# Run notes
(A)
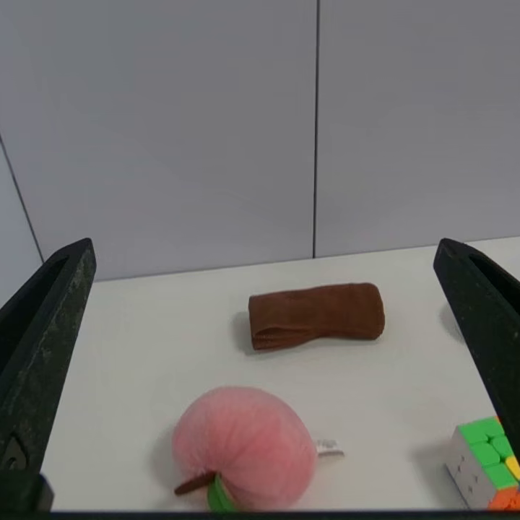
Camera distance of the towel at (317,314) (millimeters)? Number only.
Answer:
532
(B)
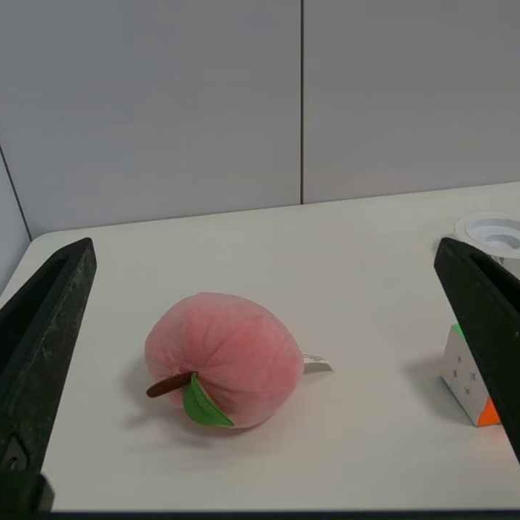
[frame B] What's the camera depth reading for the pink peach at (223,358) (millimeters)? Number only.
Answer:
324
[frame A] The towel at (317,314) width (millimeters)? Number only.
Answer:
60
